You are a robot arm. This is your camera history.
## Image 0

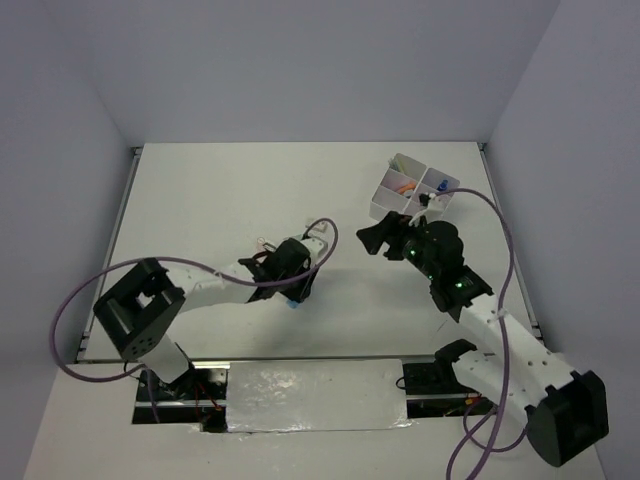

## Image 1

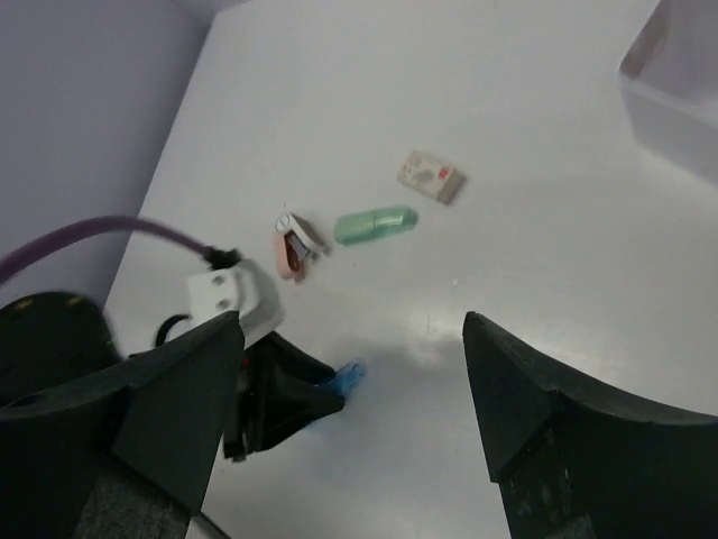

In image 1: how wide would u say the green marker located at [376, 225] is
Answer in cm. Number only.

2.6

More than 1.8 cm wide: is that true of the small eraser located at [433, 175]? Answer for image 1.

yep

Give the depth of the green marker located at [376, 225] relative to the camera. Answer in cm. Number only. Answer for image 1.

40.3

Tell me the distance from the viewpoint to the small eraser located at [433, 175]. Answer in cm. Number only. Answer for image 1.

37.4

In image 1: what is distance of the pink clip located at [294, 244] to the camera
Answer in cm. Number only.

44.8

